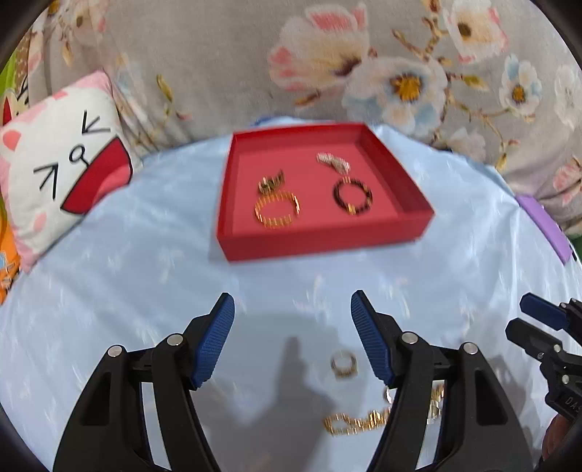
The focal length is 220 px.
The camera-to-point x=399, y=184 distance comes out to 28.8 cm.
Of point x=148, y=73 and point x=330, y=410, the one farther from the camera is point x=148, y=73.
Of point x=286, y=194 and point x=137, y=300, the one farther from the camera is point x=286, y=194.
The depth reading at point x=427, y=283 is 21.9 cm.
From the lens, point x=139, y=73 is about 29.0 cm away.
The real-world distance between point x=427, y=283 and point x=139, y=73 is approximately 61.8 cm.
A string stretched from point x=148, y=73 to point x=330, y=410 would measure 58.9 cm.
